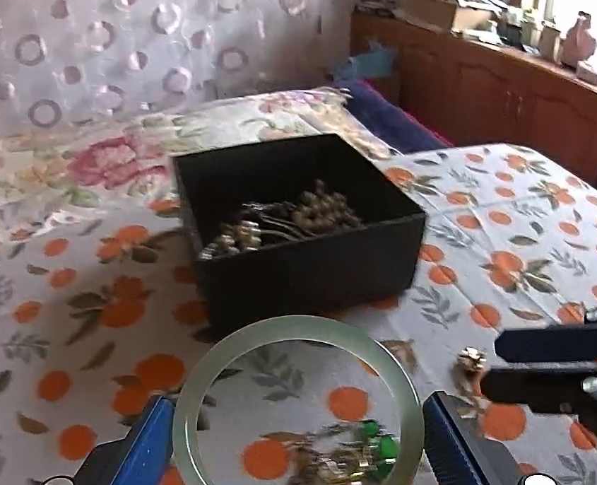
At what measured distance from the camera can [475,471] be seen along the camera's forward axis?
0.251 ft

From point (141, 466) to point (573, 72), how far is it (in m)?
1.717

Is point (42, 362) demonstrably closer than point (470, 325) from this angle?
Yes

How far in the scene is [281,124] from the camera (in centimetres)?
123.1

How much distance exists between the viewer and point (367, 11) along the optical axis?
2067mm

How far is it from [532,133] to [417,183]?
126.2 centimetres

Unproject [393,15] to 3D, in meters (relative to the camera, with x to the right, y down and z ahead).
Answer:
(0.470, -1.148, 1.939)

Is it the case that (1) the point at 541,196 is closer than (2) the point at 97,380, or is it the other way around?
(2) the point at 97,380

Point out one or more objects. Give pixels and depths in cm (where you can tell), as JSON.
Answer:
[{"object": "pale green jade bangle", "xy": [195, 409]}, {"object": "black open box", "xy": [300, 225], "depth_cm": 28.8}, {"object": "cluttered wooden cabinet", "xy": [512, 76], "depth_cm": 137.6}]

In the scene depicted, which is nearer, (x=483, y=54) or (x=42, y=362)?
(x=42, y=362)

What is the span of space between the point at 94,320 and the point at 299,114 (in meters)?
1.150

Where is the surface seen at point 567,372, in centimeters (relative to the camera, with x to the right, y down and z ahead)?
(10.4, 4.7, 13.9)

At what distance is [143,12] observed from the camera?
1721mm

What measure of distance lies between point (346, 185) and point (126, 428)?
0.226 m

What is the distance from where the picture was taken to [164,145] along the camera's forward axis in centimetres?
111.7

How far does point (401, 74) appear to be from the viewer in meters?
1.934

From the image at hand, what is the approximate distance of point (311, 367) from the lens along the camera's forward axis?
220 millimetres

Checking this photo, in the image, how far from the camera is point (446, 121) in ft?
5.778
